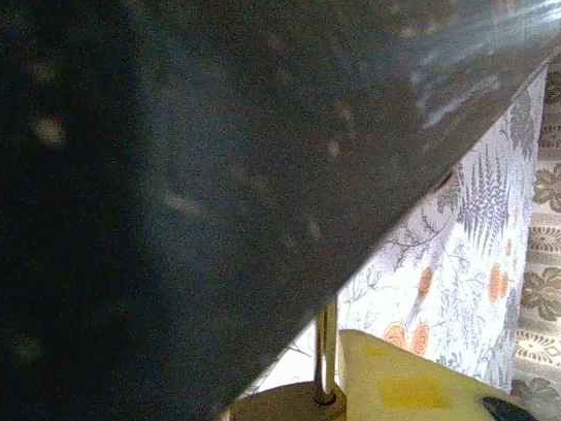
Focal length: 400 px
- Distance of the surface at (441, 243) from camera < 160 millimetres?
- No
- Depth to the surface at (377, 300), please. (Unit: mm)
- ~214 millimetres
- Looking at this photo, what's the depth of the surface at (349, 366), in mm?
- ~73 millimetres
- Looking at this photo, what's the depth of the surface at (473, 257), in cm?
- ~33.8 centimetres
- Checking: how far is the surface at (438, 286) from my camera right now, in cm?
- ~28.0 centimetres
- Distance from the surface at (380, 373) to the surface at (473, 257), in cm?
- ~30.2 centimetres
